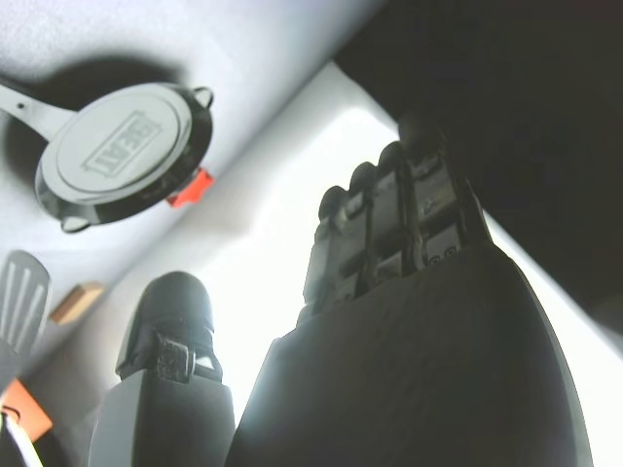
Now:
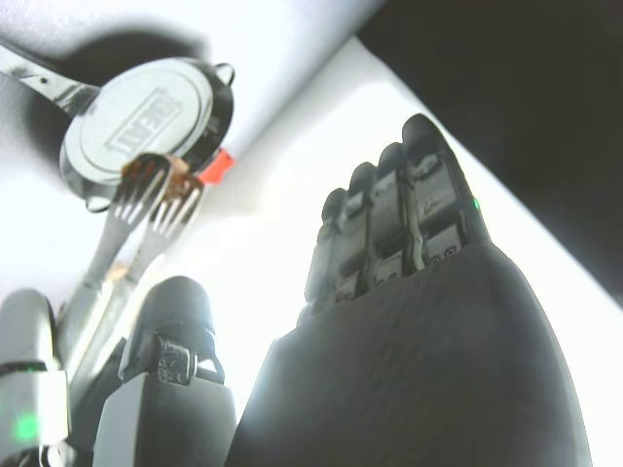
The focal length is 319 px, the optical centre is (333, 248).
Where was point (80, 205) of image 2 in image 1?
[53, 228]
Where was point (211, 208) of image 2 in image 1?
[193, 226]
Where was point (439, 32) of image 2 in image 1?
[413, 59]
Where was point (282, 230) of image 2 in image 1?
[262, 247]
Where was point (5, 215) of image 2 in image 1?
out of view
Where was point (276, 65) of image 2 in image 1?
[256, 89]
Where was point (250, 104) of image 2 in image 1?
[230, 125]
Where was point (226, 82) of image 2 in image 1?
[205, 105]
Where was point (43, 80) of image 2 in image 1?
[20, 105]
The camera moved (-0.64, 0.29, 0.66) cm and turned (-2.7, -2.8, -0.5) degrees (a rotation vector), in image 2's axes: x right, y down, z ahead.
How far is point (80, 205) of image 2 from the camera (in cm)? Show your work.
In image 1: (53, 228)
Lens distortion: small
With the camera's turn undone = (53, 228) rotated by (2.7, 2.8, 0.5) degrees = (79, 212)
Parallax in y = 212 - 205 = 7 px, too small to triangulate
Depth by eye: about 28.7 cm
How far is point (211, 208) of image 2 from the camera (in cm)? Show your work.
In image 1: (193, 226)
Lens distortion: small
With the camera's turn undone = (193, 226) rotated by (2.7, 2.8, 0.5) degrees = (211, 210)
Parallax in y = 210 - 208 = 2 px, too small to triangulate
Depth by eye: about 46.3 cm
